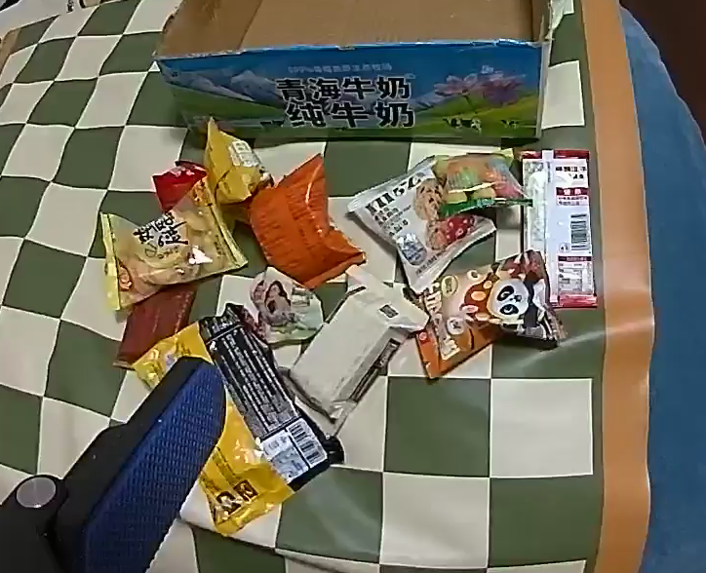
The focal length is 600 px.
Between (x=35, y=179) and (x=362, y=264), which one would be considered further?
(x=35, y=179)

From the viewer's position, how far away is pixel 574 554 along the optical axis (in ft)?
1.308

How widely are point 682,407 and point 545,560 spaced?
0.159 metres

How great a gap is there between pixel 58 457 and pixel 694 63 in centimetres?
182.4

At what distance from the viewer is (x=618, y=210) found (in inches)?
17.49

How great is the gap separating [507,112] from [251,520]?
0.380m

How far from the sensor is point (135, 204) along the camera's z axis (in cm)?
55.9

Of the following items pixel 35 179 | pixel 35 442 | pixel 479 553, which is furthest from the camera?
pixel 35 179

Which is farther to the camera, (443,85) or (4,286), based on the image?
(4,286)

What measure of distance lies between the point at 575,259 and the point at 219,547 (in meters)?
0.369

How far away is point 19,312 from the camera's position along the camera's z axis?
525 millimetres

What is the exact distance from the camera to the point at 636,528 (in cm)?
39.3

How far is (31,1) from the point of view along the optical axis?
1249mm

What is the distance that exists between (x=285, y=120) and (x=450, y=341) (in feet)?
0.791

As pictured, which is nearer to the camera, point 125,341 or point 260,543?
point 260,543

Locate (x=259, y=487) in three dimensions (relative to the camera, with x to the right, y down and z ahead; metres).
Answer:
(-0.074, 0.153, 0.438)

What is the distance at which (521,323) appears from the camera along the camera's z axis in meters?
0.407

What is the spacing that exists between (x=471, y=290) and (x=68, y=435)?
366mm

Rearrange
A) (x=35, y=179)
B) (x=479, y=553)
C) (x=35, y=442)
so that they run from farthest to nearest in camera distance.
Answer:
(x=35, y=179) > (x=35, y=442) > (x=479, y=553)

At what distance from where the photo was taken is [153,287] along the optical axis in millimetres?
508

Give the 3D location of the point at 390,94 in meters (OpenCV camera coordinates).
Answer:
(0.028, -0.152, 0.461)

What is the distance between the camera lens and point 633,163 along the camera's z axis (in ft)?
1.479

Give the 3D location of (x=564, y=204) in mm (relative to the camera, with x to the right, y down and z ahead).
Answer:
(167, -64, 456)
